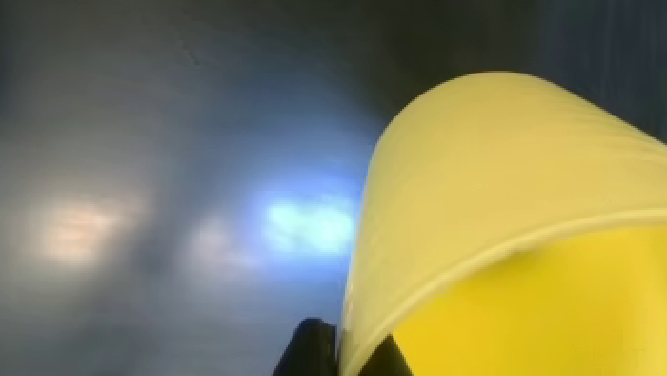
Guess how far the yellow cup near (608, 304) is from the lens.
roughly 0.132 m

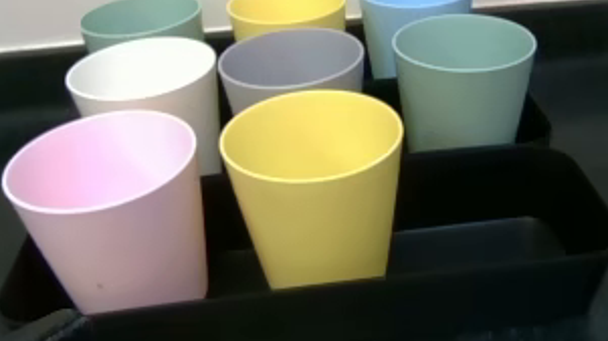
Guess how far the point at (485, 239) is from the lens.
roughly 0.335 m

